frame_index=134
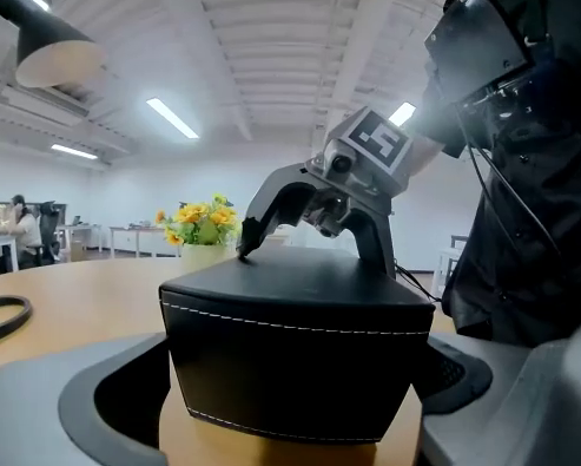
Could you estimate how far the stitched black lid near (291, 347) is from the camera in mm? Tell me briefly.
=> Roughly 68 millimeters from the viewpoint.
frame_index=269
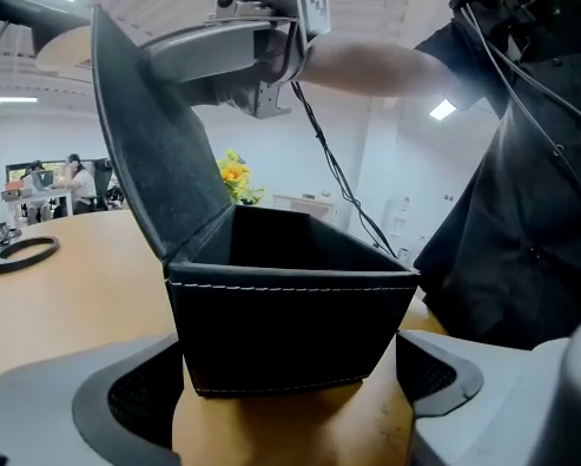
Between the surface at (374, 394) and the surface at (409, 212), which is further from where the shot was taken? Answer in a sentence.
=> It would be the surface at (409, 212).
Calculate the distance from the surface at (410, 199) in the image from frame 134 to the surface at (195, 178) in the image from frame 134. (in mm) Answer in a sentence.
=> My estimate is 4690 millimeters.
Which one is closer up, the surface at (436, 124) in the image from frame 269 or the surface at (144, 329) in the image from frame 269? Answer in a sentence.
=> The surface at (144, 329) in the image from frame 269 is closer to the camera.
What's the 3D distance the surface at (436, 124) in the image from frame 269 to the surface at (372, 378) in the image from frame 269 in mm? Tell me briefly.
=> Just about 4270 millimeters.
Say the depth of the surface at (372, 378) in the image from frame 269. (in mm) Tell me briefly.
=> 110 millimeters or so.
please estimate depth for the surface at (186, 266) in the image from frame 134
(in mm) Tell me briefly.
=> Around 352 millimeters.
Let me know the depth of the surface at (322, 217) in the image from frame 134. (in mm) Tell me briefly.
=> About 219 millimeters from the camera.
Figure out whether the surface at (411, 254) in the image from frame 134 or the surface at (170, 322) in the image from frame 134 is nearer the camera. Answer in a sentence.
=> The closer one is the surface at (170, 322) in the image from frame 134.
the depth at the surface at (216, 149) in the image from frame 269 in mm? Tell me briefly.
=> 3832 millimeters.
